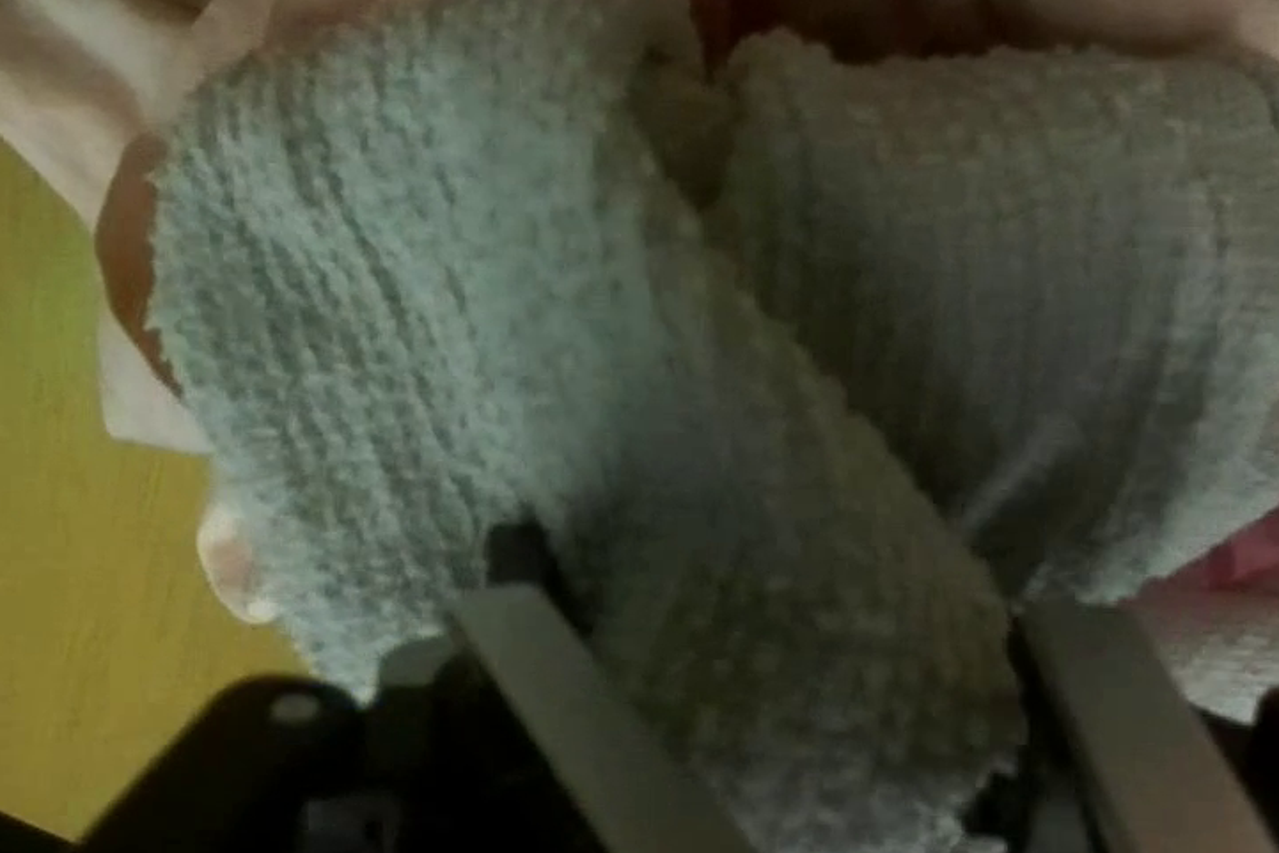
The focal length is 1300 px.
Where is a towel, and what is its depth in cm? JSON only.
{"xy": [806, 323], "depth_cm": 14.9}
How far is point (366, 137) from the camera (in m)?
0.157
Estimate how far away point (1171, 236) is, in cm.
14.3
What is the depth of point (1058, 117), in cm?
14.5
